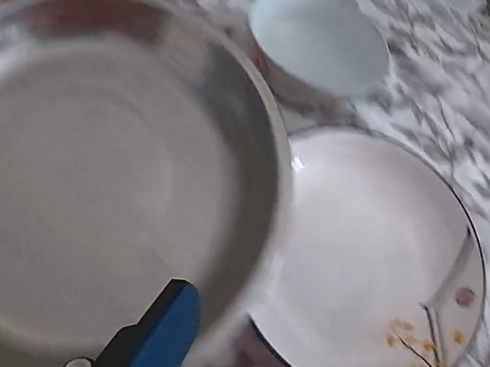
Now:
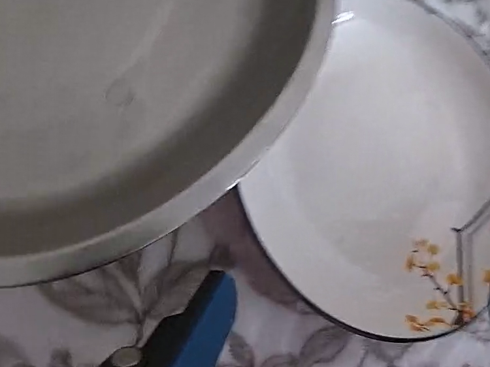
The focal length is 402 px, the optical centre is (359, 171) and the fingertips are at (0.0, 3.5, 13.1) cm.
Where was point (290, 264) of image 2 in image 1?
[295, 358]
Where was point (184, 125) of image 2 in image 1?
[200, 272]
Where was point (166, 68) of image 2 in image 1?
[177, 229]
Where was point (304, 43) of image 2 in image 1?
[275, 201]
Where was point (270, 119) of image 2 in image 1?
[262, 260]
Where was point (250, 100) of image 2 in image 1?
[245, 250]
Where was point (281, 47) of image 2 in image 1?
[259, 208]
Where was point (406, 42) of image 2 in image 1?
[356, 165]
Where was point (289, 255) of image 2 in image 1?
[294, 351]
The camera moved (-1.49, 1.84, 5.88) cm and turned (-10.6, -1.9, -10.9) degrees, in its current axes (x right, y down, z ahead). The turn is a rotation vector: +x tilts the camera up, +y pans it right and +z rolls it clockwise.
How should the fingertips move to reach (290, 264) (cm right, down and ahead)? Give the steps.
Match in image 1: (295, 358)
Lens distortion: too large to triangulate
Depth by eye ≈ 15.5 cm
Right of the camera ≈ -2.8 cm
Down from the camera ≈ 3.7 cm
From the fingertips = (right, down, depth) − fingertips = (-2.8, 3.7, 15.5) − (0.0, 3.5, 13.1) = (-2.8, 0.2, 2.4) cm
Between the fingers? no
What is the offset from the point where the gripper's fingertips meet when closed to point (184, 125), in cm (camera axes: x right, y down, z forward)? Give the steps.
Match in image 1: (200, 272)
Lens distortion: too large to triangulate
Depth by eye ≈ 13.7 cm
Right of the camera ≈ -6.4 cm
Down from the camera ≈ -1.7 cm
From the fingertips = (right, down, depth) − fingertips = (-6.4, -1.7, 13.7) − (0.0, 3.5, 13.1) = (-6.4, -5.2, 0.6) cm
Between the fingers? no
